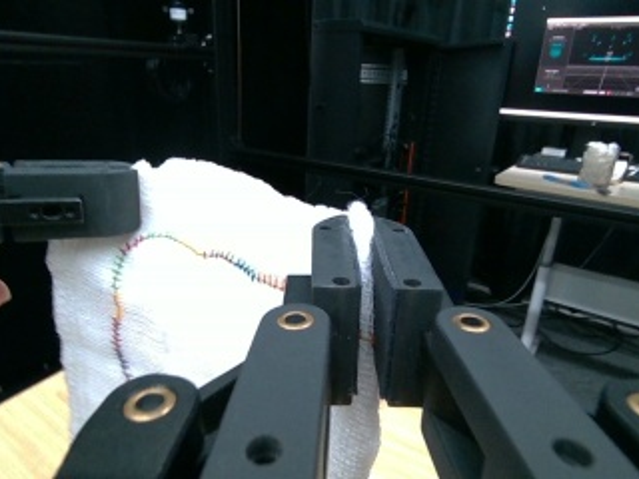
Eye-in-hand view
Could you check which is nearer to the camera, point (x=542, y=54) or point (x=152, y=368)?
The closer one is point (x=152, y=368).

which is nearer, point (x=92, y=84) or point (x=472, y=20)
Looks like point (x=92, y=84).

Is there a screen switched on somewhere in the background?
Yes, a monitor at the upper right is lit up.

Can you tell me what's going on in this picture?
Black gripper jaws are pinching a white cloth with a colourful stitched line, above a light wooden surface in a room with dark equipment and a monitor behind.

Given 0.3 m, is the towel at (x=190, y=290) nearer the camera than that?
yes

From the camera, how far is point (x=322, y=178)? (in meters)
Its depth is about 1.49 m.

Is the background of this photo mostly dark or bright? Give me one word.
Dark

